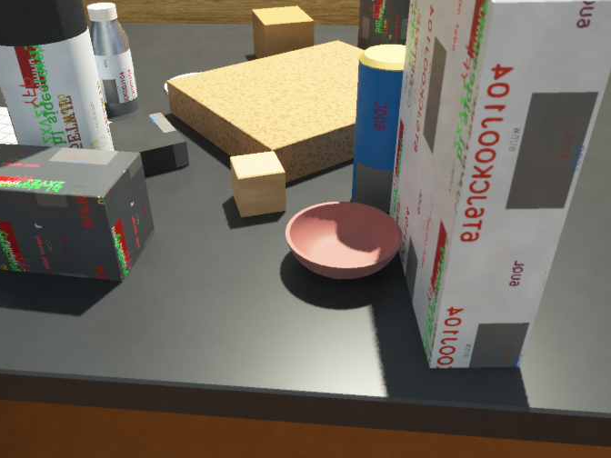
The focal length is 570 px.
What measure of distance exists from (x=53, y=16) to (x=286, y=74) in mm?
315

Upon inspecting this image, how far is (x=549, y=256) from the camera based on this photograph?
0.310 meters

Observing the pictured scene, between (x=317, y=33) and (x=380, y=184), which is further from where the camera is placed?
(x=317, y=33)

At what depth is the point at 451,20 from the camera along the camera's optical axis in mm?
298

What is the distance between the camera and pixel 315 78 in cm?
66.9

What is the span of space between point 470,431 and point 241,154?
1.116ft

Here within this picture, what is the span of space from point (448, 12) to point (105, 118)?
1.025ft

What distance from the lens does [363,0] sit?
0.754 m

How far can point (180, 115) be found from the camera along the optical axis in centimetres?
66.8

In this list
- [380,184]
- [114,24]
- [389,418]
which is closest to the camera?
[389,418]

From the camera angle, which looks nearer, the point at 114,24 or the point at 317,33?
the point at 114,24

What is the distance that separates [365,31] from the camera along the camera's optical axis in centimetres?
76.8

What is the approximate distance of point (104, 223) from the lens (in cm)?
39.8

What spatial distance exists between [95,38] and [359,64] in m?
0.346

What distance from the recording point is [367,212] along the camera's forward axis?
0.464 metres

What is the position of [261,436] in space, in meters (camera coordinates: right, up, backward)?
(-0.108, -0.507, -1.401)

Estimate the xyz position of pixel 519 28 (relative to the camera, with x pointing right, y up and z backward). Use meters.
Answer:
(0.089, 0.084, -0.242)
